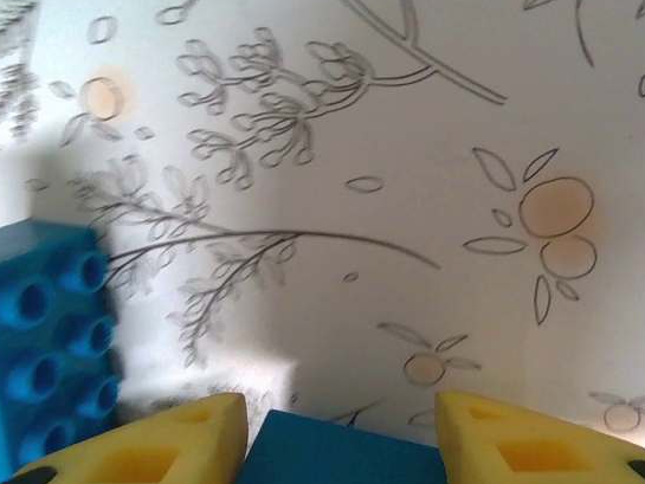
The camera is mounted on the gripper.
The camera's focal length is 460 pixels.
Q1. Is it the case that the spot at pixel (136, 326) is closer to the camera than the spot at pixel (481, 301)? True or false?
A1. false

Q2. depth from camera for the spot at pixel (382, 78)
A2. about 8.4 centimetres

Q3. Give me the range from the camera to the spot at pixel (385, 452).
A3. about 9.5 centimetres

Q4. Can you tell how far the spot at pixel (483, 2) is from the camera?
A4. about 7.6 centimetres

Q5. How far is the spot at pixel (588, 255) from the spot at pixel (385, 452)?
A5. about 5.6 centimetres

